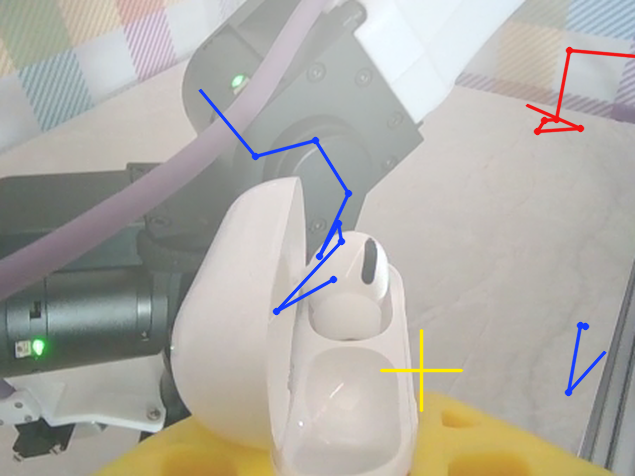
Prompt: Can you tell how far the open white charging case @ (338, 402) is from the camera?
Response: Around 8.0 centimeters.

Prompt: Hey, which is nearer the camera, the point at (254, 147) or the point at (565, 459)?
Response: The point at (565, 459).

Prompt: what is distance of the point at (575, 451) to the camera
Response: Around 36.0 centimeters.

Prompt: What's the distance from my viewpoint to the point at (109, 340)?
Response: Around 19.9 centimeters.

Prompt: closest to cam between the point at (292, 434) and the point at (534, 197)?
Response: The point at (292, 434).

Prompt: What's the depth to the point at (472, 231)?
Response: Around 53.5 centimeters.

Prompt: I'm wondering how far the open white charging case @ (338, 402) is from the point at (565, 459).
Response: Around 3.0 centimeters.

